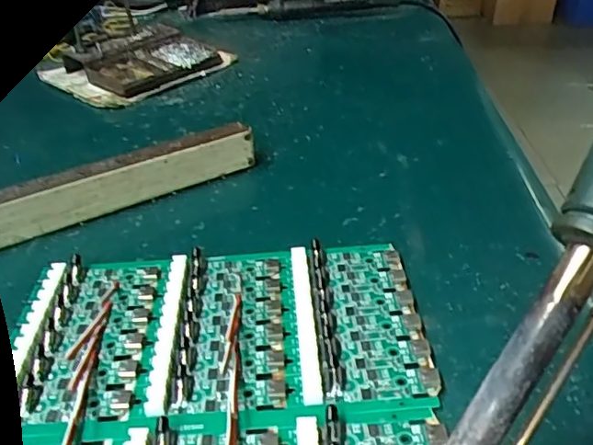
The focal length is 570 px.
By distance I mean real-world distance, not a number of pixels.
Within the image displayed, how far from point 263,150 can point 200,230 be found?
9.8cm

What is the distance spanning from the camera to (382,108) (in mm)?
458

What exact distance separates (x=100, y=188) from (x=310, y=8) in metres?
0.411

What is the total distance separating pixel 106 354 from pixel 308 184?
0.172 metres

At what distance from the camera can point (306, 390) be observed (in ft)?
0.766

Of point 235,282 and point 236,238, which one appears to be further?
point 236,238

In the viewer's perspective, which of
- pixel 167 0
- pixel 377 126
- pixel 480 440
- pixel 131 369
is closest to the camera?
pixel 480 440

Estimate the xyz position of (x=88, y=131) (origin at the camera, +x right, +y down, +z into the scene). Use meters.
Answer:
(-0.166, -0.073, 0.454)

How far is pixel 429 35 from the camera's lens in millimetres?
609

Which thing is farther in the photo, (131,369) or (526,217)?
(526,217)

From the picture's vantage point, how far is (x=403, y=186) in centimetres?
36.9

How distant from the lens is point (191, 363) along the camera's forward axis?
24.7 cm

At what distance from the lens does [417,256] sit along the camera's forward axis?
0.309 metres

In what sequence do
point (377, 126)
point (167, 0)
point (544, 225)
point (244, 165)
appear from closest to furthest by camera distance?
point (544, 225), point (244, 165), point (377, 126), point (167, 0)

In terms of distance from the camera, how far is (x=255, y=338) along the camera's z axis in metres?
0.260

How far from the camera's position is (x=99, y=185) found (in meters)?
0.341

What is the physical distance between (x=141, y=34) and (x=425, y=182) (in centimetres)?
34.4

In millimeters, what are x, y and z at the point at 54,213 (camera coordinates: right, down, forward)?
(-142, -5, 334)

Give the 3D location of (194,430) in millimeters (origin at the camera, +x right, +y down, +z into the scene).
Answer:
(-40, 81, 221)

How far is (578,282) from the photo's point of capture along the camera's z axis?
0.566 feet

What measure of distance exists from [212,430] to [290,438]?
0.030m

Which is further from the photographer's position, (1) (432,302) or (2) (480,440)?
(1) (432,302)
